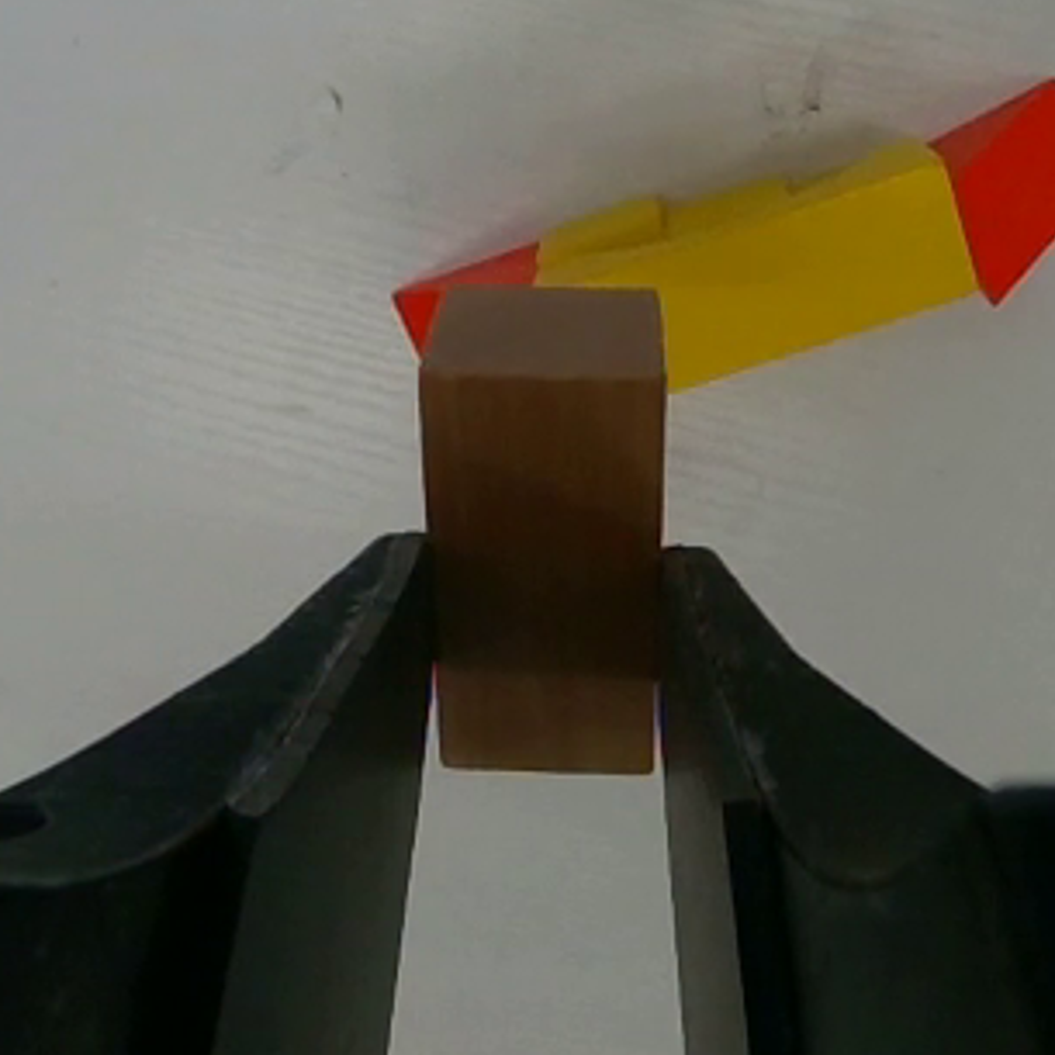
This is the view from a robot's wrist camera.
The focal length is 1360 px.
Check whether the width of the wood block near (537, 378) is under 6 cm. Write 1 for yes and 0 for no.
1
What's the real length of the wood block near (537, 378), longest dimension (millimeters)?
About 54 mm, I think.
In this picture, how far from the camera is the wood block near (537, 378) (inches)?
I'd estimate 5 in.
